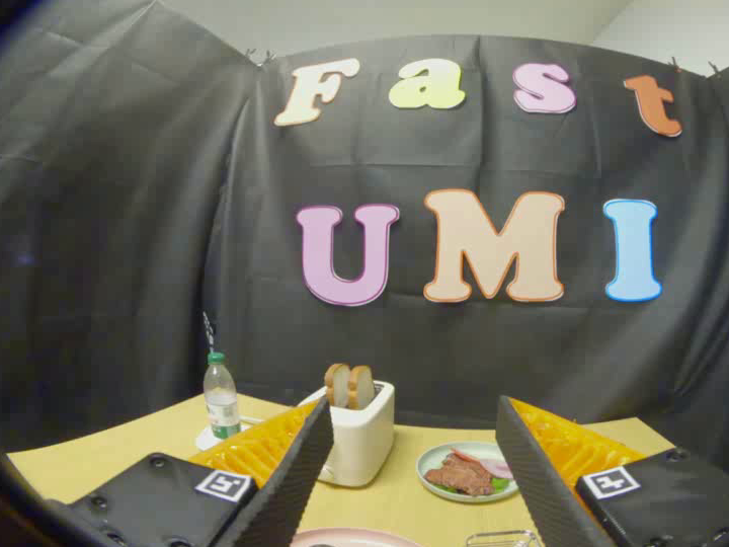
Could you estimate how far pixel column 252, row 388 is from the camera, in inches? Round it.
35 in.
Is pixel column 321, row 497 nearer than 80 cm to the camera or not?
Yes.
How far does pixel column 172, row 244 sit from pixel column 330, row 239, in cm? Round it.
49 cm.
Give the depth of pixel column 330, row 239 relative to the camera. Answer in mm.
838 mm.
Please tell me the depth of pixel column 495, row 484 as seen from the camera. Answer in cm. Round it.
39 cm.
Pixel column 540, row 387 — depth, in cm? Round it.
66 cm.
